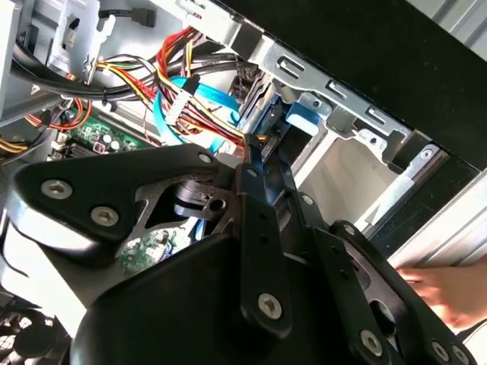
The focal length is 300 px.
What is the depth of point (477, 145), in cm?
13.5
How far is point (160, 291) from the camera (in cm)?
6.5
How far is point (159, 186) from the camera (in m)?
0.093
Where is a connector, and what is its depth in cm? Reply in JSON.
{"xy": [144, 17], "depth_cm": 26.5}
